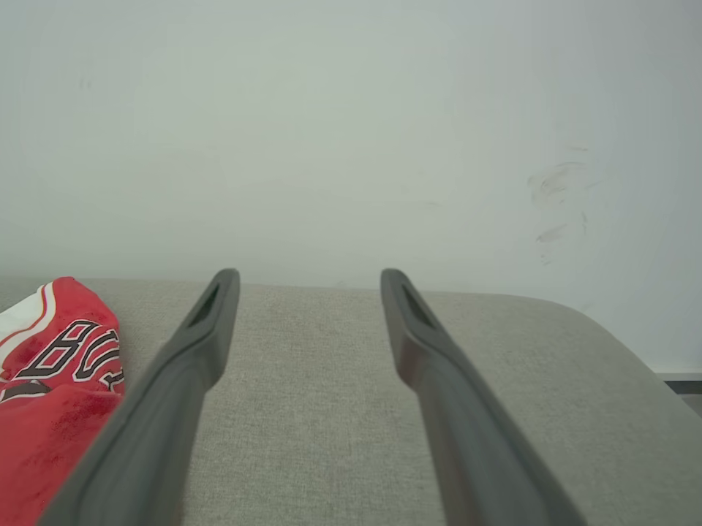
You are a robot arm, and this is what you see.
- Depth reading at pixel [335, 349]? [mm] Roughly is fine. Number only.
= 352
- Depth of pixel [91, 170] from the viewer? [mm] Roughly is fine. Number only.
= 537
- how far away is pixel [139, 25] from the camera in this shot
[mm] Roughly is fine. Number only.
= 458
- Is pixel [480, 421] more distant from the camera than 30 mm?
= yes
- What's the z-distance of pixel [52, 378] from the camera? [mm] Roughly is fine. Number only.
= 238
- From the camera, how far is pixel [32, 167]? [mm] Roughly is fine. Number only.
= 527
